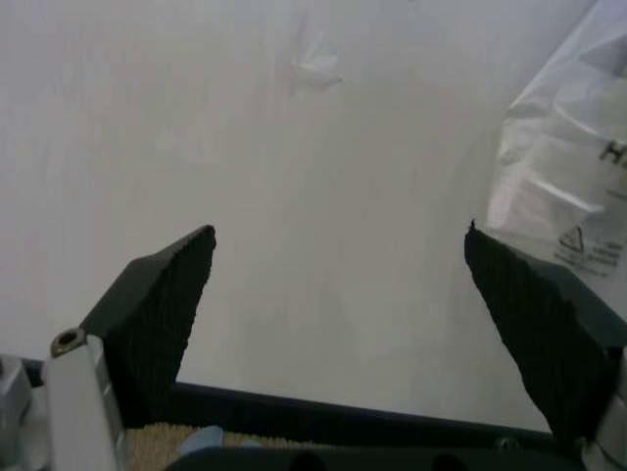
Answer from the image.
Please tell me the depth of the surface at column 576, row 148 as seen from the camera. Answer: 33.9 cm
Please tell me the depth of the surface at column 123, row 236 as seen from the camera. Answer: 38.7 cm
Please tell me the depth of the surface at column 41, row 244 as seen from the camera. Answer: 38.6 cm
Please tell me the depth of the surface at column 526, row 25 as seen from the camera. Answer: 34.9 cm
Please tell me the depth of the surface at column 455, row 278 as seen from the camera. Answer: 41.1 cm
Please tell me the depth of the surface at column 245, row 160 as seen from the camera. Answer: 37.2 cm
